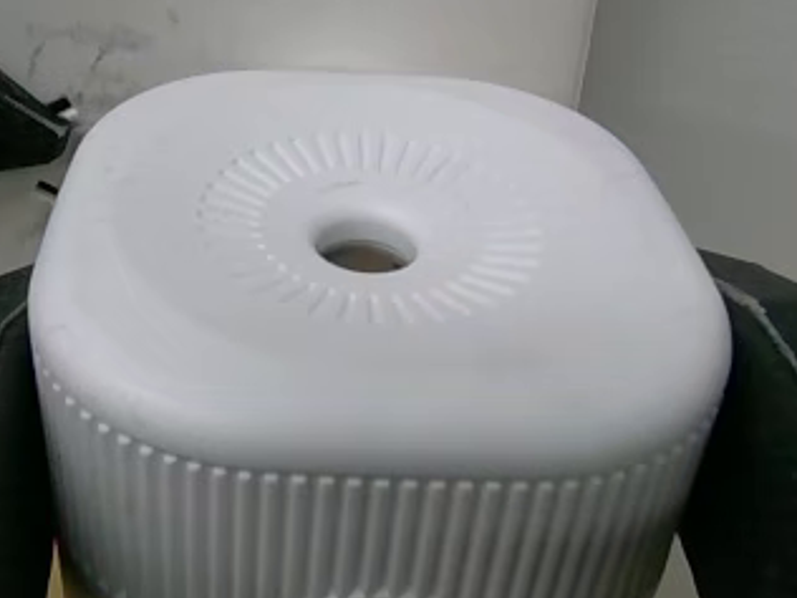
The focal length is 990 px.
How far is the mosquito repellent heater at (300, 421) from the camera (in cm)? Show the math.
True span ≈ 5.0 cm
Opposite edges: (40, 414), (708, 433)
Span in the image = √((708 − 40)² + (433 − 414)²) = 668 px
Depth = focal length × true span / span in the image = 990 × 5.0 / 668 = 7.4 cm
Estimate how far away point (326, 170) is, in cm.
9.3
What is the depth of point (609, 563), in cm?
7.2
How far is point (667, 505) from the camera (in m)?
0.073
